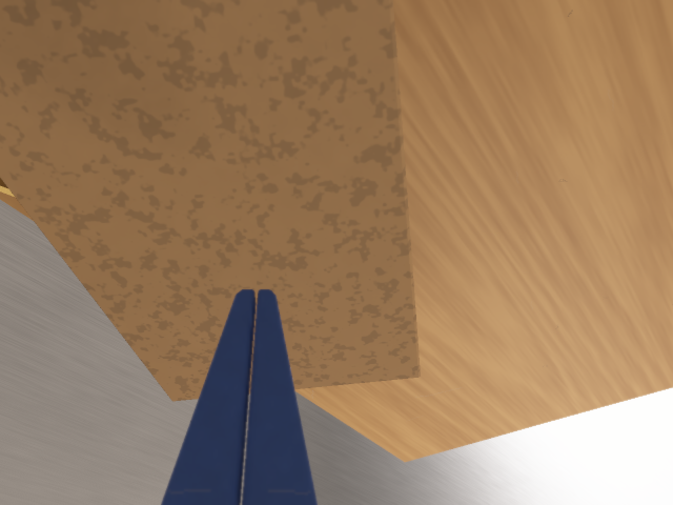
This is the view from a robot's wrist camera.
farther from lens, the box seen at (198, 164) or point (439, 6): point (439, 6)
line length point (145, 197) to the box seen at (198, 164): 1.8 cm
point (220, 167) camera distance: 12.4 cm
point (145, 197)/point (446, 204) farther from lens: point (446, 204)
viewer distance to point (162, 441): 34.5 cm
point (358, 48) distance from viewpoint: 10.5 cm
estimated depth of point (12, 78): 10.5 cm
